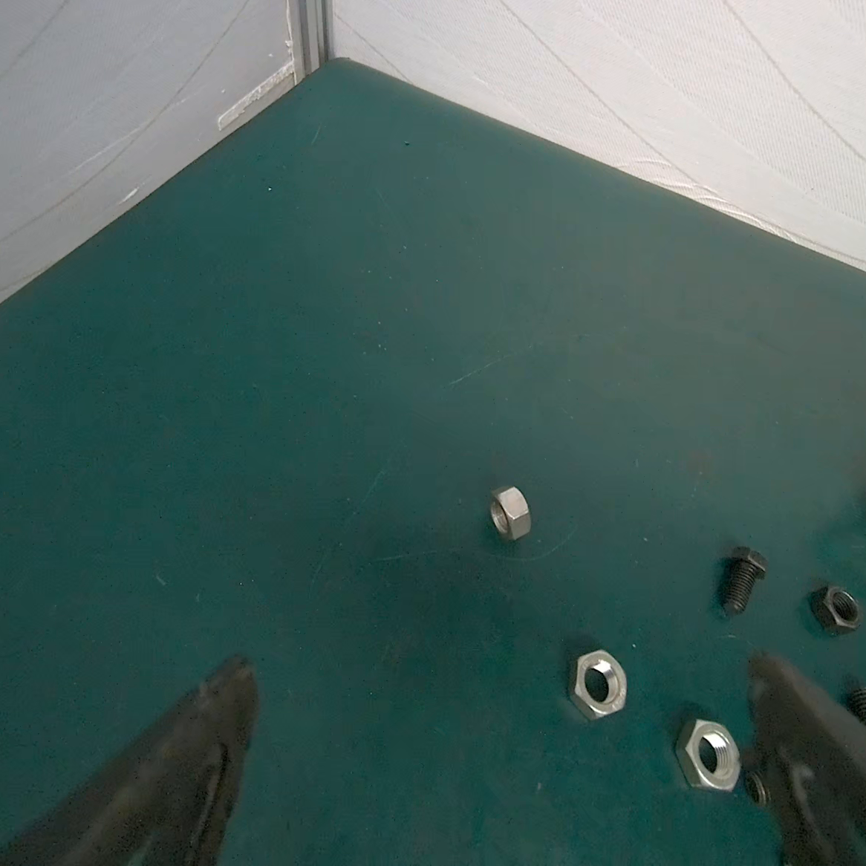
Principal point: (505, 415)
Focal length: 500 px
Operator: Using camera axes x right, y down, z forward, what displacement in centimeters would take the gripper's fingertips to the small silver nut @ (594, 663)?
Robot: [4.3, 5.9, 13.5]
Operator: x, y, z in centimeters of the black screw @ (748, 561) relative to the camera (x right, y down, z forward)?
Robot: [13.3, 7.8, 27.0]
